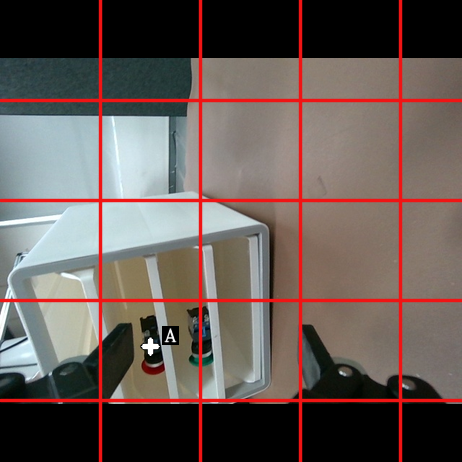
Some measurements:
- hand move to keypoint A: Left 4.0 inches / down 4.2 inches / forward 7.9 inches.
